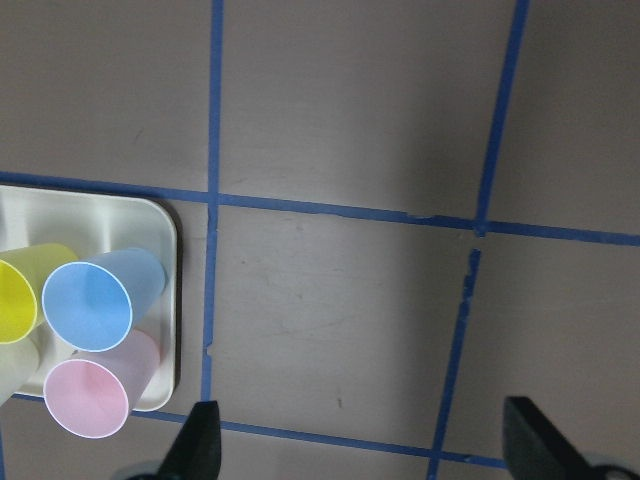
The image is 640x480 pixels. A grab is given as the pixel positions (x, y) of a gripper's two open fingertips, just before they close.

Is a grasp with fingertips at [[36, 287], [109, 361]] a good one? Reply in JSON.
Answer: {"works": false, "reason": "slips"}

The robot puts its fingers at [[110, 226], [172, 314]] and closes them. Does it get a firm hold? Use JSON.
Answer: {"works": false, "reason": "slips"}

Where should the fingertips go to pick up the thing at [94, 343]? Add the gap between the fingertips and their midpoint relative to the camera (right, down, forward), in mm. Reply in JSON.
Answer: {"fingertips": [[80, 248], [144, 331]], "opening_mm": 90, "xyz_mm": [-183, 42, 405]}

